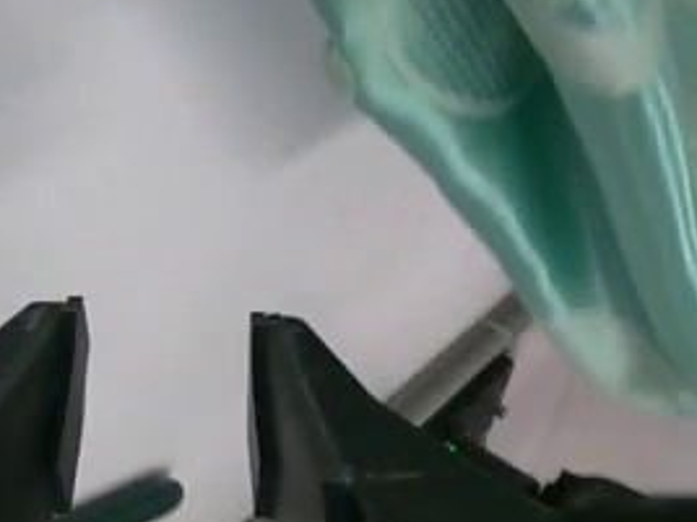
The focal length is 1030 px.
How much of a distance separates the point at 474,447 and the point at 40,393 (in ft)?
1.729

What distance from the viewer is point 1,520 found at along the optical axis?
106 mm

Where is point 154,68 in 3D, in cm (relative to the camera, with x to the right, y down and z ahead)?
(-4.7, -4.6, 24.1)

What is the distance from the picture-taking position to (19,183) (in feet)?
0.719

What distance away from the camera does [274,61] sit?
28.1 cm

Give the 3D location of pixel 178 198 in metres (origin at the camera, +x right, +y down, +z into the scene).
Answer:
(-0.047, -0.017, 0.277)

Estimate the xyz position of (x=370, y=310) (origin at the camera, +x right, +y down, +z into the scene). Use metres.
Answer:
(0.008, 0.021, 0.451)

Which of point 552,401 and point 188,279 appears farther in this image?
point 552,401

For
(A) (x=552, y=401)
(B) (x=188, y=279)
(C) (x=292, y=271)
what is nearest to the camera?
(B) (x=188, y=279)

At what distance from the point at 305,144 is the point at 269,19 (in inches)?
2.39

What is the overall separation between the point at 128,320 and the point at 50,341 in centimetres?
16.2

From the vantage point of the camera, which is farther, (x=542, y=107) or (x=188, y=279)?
(x=188, y=279)

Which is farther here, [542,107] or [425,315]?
[425,315]

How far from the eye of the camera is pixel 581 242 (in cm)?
20.5

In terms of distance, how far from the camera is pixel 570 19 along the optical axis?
0.154m

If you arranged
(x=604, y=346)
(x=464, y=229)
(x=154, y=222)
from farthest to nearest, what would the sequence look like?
1. (x=464, y=229)
2. (x=154, y=222)
3. (x=604, y=346)

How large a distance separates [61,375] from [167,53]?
123mm

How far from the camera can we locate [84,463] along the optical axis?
31.1 cm

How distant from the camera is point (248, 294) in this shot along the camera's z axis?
1.138 feet

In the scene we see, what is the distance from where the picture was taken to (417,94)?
0.557 ft

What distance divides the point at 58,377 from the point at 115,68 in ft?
0.364

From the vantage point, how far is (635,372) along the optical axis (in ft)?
0.732

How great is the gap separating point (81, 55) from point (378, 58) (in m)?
0.085
